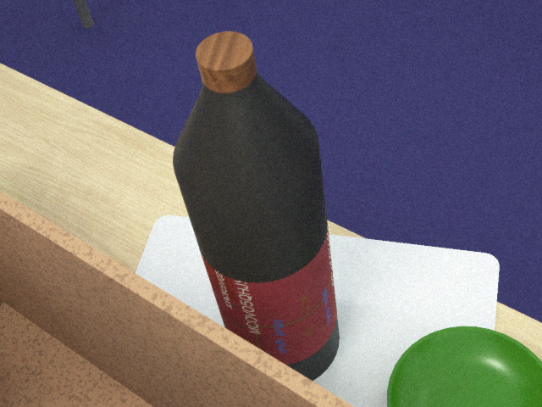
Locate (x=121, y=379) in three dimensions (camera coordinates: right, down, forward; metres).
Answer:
(-0.118, 0.138, 0.643)

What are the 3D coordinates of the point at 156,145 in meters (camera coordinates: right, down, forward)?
(-0.115, -0.058, 0.822)

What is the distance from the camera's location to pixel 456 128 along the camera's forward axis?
1658mm

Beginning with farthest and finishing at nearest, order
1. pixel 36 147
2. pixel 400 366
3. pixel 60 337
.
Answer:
pixel 36 147 → pixel 60 337 → pixel 400 366

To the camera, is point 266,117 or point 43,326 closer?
point 266,117

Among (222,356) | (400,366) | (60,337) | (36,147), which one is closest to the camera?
(222,356)

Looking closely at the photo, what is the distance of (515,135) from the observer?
5.345 ft

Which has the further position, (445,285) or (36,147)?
(36,147)

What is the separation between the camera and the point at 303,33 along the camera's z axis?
6.202 ft

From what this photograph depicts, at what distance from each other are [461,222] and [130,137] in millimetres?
850

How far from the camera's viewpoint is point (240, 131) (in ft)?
1.446

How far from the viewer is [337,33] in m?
1.877

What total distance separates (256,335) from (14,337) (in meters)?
0.240

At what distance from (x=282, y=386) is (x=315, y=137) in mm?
151

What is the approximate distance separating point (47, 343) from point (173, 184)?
193 millimetres

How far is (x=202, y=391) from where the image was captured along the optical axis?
0.512 meters

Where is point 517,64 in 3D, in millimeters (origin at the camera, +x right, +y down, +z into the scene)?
(528, -298, 1749)

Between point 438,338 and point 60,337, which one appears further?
point 60,337

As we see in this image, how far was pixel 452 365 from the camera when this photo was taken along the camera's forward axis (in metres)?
0.631

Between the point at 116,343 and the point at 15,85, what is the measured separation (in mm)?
444

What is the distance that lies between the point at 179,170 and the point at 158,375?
158 mm

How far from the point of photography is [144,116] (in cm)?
178.5

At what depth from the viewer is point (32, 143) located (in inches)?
33.24
